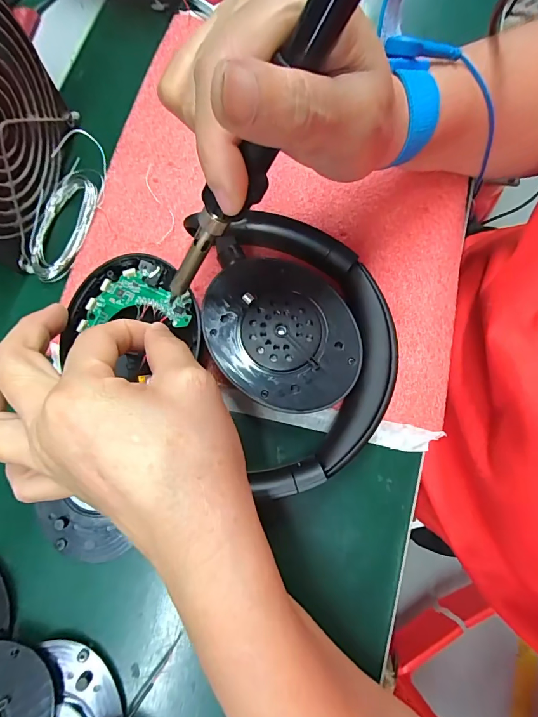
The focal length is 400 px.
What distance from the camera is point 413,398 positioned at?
0.752 feet

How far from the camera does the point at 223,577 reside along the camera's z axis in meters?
0.137

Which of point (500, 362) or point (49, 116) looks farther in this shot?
point (49, 116)

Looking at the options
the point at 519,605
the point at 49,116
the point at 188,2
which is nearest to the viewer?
the point at 519,605

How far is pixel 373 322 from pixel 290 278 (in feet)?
0.166

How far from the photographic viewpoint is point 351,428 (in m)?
0.201

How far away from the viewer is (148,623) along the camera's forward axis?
20.9 cm

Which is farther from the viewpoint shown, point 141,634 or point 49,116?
point 49,116

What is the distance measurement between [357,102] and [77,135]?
21.2 centimetres

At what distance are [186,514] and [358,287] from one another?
0.480 ft

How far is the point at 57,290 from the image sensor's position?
0.252 meters

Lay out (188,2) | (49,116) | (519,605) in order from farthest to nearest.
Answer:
(188,2) > (49,116) > (519,605)

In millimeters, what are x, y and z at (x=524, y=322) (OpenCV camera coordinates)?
(135, -19, 211)

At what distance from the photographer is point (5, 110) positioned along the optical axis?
21.4 centimetres

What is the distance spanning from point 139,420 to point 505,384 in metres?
0.182

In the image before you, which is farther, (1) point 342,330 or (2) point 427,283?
(2) point 427,283

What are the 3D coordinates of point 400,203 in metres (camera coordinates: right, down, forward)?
(0.085, -0.100, 0.257)

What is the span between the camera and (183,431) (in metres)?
0.146

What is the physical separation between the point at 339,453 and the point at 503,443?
8.3cm

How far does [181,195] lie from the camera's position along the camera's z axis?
25.9cm

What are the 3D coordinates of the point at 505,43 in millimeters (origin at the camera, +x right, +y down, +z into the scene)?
(126, -168, 212)

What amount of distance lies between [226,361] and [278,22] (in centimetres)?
13.7

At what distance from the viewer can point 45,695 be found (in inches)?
7.44
